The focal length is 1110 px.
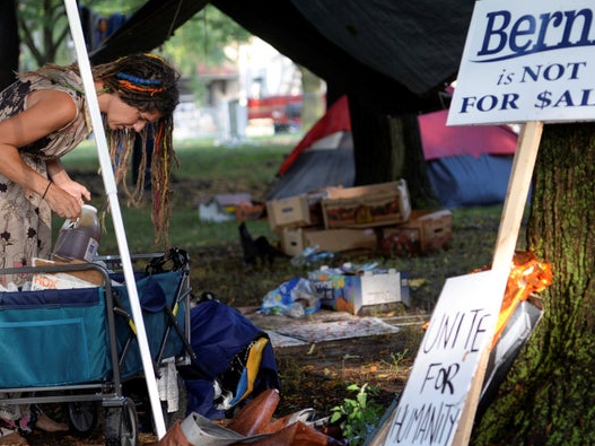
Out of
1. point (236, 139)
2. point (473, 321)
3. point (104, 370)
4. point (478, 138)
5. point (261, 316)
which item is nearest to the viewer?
point (473, 321)

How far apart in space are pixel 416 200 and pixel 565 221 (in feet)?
26.2

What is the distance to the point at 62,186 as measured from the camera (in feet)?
14.9

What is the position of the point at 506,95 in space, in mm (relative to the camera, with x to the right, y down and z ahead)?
(658, -402, 3511)

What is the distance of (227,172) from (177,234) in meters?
9.19

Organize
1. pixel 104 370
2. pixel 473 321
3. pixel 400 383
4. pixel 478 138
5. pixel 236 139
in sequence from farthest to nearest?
pixel 236 139, pixel 478 138, pixel 400 383, pixel 104 370, pixel 473 321

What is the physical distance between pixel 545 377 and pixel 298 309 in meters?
3.74

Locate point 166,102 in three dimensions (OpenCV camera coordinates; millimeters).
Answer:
(-521, -481, 4406)

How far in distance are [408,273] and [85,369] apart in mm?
4311

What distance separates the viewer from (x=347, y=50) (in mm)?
7871

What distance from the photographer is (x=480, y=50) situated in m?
3.63

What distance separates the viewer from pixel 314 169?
44.3 feet

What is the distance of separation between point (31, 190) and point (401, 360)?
2.19 metres

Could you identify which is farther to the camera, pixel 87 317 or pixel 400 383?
pixel 400 383

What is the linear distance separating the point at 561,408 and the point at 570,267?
0.46 metres

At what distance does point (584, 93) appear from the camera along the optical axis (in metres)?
3.34

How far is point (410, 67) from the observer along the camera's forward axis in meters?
7.55

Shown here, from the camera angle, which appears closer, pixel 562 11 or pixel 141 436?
pixel 562 11

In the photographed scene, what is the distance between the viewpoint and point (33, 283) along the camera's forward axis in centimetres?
423

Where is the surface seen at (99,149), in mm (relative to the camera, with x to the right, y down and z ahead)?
(-699, -260, 3914)

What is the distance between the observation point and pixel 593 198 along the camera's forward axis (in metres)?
3.49

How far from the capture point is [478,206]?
1340 cm

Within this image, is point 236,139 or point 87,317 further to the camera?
point 236,139
